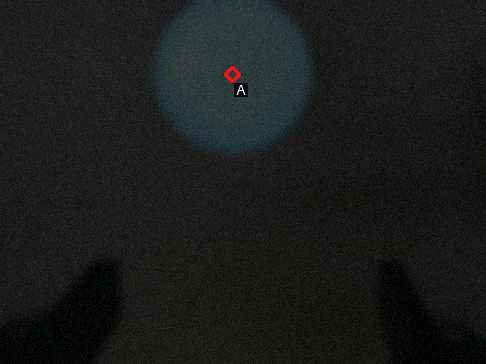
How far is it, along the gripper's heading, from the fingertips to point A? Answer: 372 mm.
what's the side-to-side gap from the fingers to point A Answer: Left by 43 mm.
